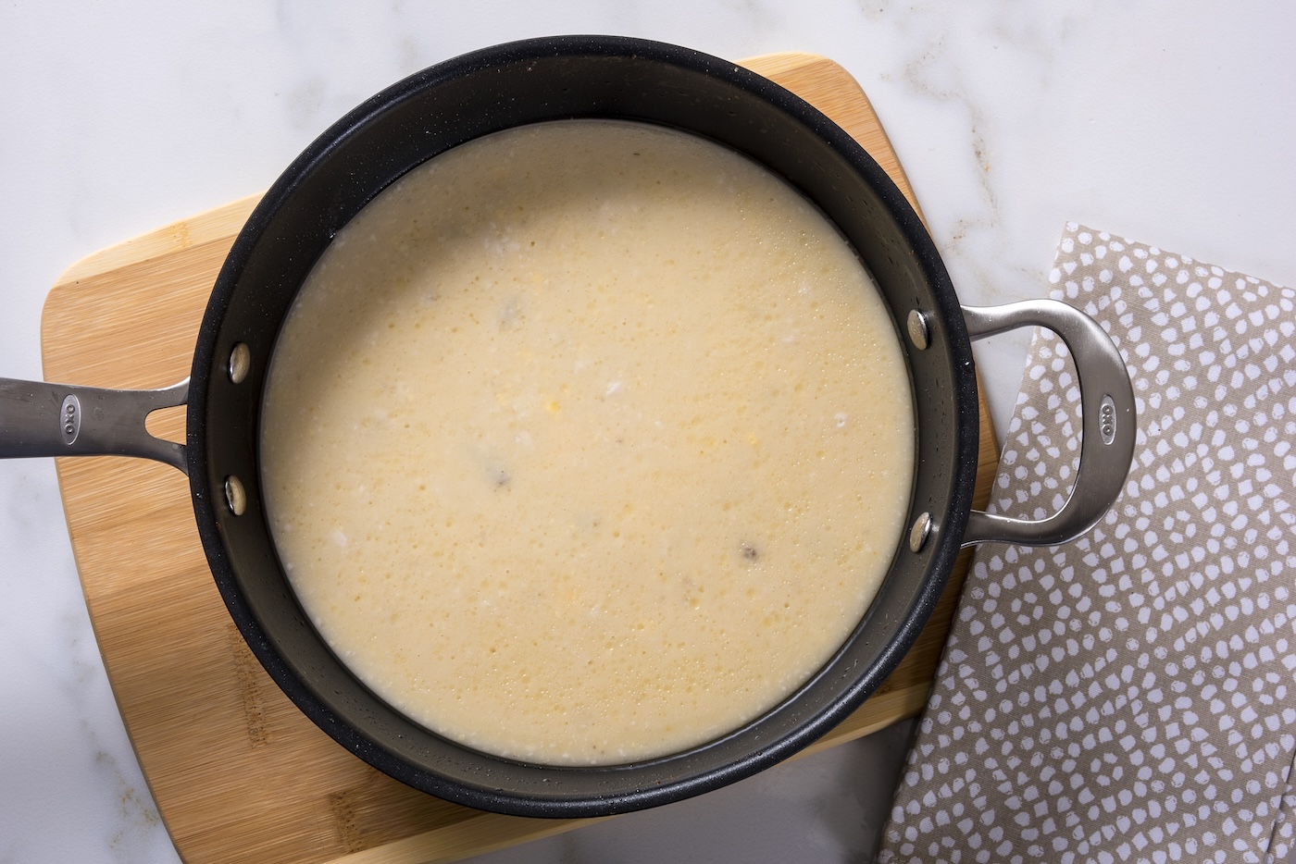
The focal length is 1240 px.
1. Looking at the metal handle loop @ 1095,424, how wide is it? A rough figure will do.
Roughly 9 cm
2. How far away does the metal handle loop @ 1095,424 sit from the point where this was shot? A rough figure will do.
Roughly 49 cm
